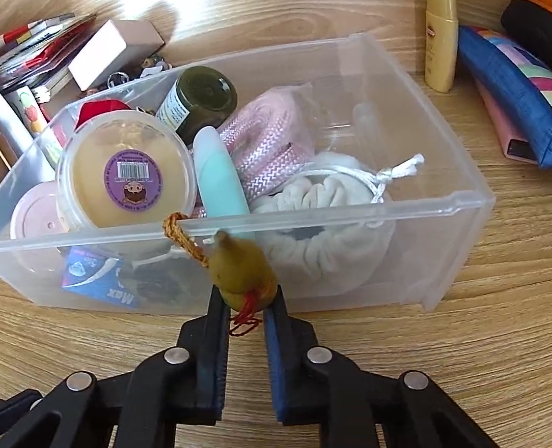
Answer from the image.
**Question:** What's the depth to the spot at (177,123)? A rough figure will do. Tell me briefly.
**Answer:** Maybe 18cm.

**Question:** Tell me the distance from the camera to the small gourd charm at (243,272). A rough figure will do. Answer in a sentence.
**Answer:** The depth is 9cm.

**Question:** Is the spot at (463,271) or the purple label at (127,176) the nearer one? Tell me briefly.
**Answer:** The purple label at (127,176), by the look of it.

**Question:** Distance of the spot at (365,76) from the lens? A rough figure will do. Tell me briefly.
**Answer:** Estimated at 21cm.

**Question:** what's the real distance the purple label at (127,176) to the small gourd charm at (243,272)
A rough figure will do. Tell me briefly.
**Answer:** Looks like 8cm.

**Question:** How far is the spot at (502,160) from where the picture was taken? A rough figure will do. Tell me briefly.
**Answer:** 20cm.

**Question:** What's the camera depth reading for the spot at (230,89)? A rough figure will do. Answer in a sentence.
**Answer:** The spot at (230,89) sits about 19cm away.

